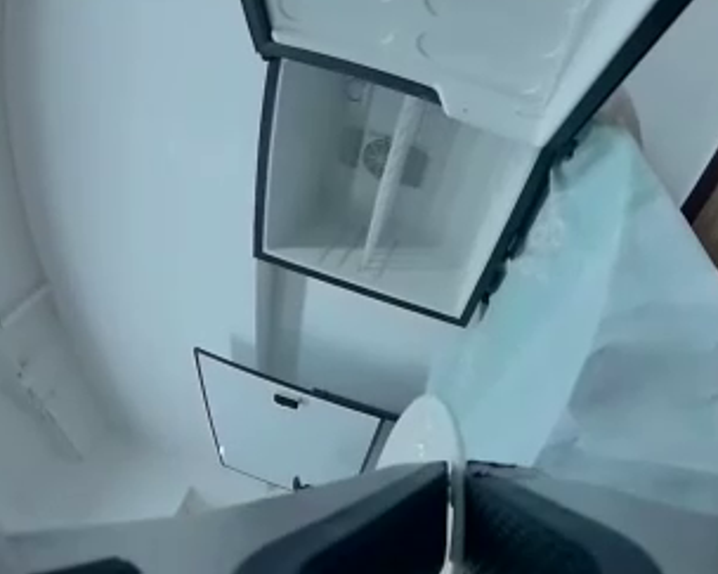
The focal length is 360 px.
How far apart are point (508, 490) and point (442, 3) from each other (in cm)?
39.1

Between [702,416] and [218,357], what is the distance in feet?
5.30

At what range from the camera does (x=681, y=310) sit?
0.23 m

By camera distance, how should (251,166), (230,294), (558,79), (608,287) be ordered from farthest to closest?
(230,294), (251,166), (558,79), (608,287)

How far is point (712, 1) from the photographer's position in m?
0.47

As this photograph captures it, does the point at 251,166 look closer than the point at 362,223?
No

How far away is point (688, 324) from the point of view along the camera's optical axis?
225mm

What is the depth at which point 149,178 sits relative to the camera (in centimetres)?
130.4

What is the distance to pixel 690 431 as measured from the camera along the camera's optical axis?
0.833 feet

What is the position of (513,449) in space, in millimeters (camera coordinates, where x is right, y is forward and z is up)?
(161, 343, -181)

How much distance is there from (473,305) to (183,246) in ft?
4.11

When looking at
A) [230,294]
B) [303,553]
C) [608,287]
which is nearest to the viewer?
[303,553]

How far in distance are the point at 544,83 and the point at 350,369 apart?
156.6 cm

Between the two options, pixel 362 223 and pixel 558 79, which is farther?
pixel 362 223

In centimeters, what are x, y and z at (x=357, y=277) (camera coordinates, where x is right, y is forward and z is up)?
(-0.3, 69.7, 1.8)

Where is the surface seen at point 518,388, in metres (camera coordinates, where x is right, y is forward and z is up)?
(0.185, 0.386, -0.124)

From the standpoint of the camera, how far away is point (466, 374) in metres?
0.65

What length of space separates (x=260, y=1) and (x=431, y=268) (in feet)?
1.86

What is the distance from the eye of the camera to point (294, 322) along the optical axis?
64.88 inches

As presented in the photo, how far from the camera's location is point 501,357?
0.48m

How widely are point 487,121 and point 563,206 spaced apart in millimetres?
145

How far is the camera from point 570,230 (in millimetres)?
355

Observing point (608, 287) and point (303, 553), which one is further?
point (608, 287)
